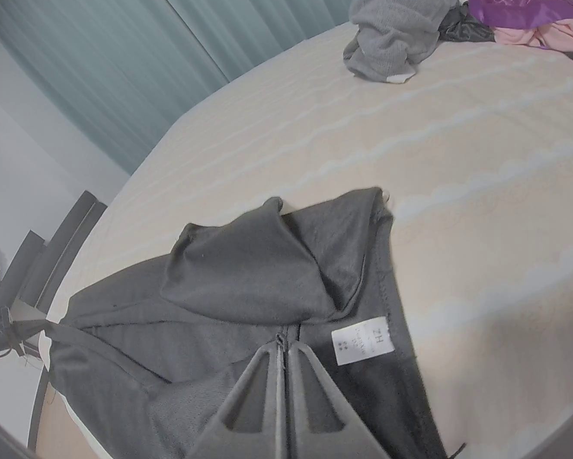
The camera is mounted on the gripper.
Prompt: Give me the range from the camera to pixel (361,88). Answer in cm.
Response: Roughly 28.4 cm from the viewpoint.

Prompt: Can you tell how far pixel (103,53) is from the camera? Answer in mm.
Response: 1149 mm or so.

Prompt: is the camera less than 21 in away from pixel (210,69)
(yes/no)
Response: no

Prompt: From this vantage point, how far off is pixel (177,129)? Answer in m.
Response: 0.974 m or so.

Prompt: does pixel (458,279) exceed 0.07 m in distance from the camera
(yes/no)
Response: yes

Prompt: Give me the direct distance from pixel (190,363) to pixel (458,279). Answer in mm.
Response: ~186 mm

